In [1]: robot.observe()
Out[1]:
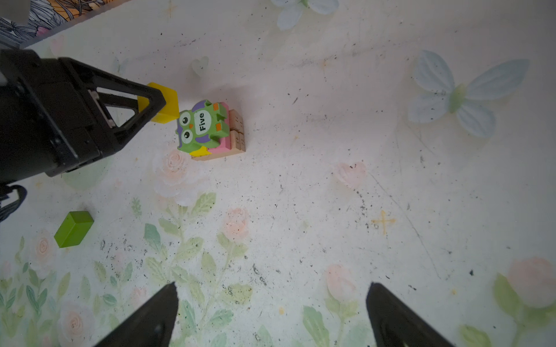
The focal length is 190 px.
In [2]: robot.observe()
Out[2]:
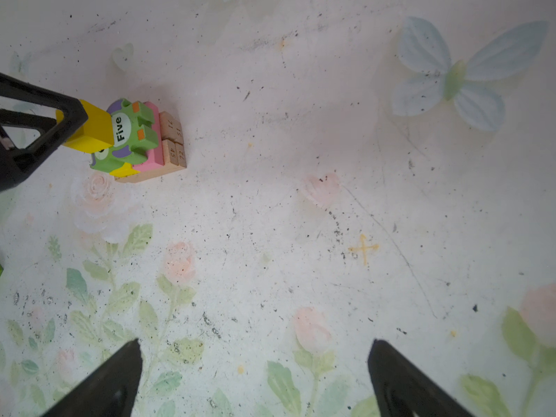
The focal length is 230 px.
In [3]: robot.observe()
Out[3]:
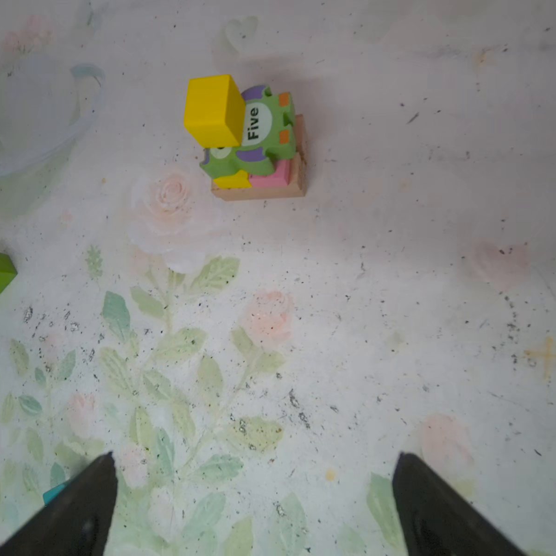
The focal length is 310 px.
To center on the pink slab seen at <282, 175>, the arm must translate right.
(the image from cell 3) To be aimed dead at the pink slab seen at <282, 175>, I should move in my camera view up.
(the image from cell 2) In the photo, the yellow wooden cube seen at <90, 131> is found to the left of the gripper.
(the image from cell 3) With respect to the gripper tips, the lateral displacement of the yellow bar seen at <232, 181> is 1.6 cm left.
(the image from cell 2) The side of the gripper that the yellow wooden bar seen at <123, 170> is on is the left.
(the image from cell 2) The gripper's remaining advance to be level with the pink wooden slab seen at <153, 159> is 17.2 cm.
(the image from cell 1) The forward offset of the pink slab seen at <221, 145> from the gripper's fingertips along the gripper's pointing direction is 19.0 cm.
